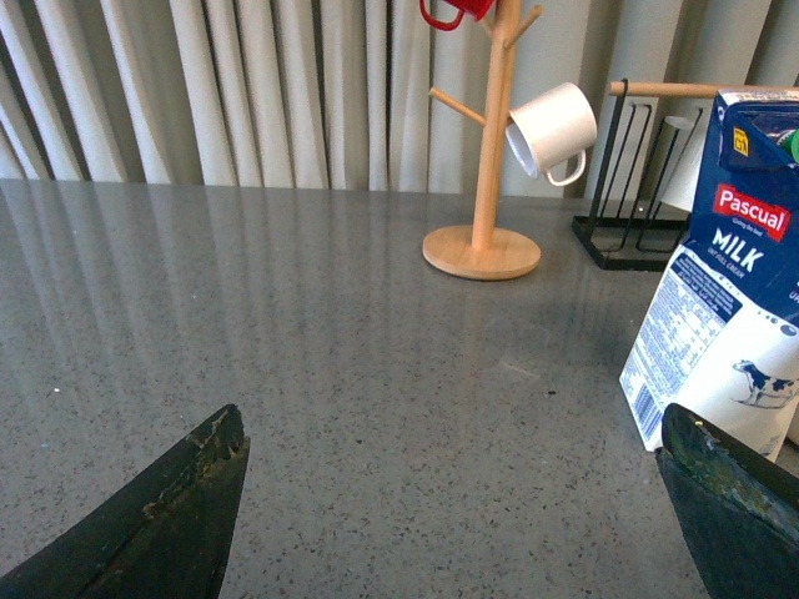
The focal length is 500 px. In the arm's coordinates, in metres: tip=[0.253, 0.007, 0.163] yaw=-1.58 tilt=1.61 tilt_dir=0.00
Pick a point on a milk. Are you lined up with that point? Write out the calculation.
Milk: at (730, 287)
Going straight down, the gripper lands: below the image
Gap right in the image ≈ 0.162 m
Gap up in the image ≈ 0.149 m
Image right, in the arm's axes = (cos(yaw), sin(yaw)) = (cos(-1.58), sin(-1.58)) = (-0.009, -1.000)
Image up, in the arm's axes = (-sin(yaw), cos(yaw)) = (1.000, -0.009)
Move = gap right · image right + gap up · image up = 0.162 · (-0.009, -1.000) + 0.149 · (1.000, -0.009) = (0.148, -0.163) m
Target = tip + move = (0.253, 0.007) + (0.148, -0.163) = (0.401, -0.156) m
Distance to move = √(0.148² + (-0.163)²) = 0.220 m
Lined up (within 0.02 m)? 0.220 ≥ 0.02, so no
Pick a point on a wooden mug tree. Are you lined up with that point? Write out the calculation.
Wooden mug tree: at (487, 139)
Going straight down, the gripper lands: below the image
Gap right in the image ≈ 0.074 m
Gap up in the image ≈ 0.415 m
Image right, in the arm's axes = (cos(yaw), sin(yaw)) = (cos(-1.58), sin(-1.58)) = (-0.009, -1.000)
Image up, in the arm's axes = (-sin(yaw), cos(yaw)) = (1.000, -0.009)
Move = gap right · image right + gap up · image up = 0.074 · (-0.009, -1.000) + 0.415 · (1.000, -0.009) = (0.414, -0.078) m
Target = tip + move = (0.253, 0.007) + (0.414, -0.078) = (0.667, -0.071) m
Distance to move = √(0.414² + (-0.078)²) = 0.421 m
Lined up (within 0.02 m)? 0.421 ≥ 0.02, so no
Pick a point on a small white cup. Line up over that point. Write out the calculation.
Small white cup: at (552, 129)
Going straight down, the gripper lands: below the image
Gap right in the image ≈ 0.130 m
Gap up in the image ≈ 0.400 m
Image right, in the arm's axes = (cos(yaw), sin(yaw)) = (cos(-1.58), sin(-1.58)) = (-0.009, -1.000)
Image up, in the arm's axes = (-sin(yaw), cos(yaw)) = (1.000, -0.009)
Move = gap right · image right + gap up · image up = 0.130 · (-0.009, -1.000) + 0.400 · (1.000, -0.009) = (0.399, -0.134) m
Target = tip + move = (0.253, 0.007) + (0.399, -0.134) = (0.652, -0.127) m
Distance to move = √(0.399² + (-0.134)²) = 0.421 m
Lined up to begin with (within 0.02 m)? 0.421 ≥ 0.02, so no
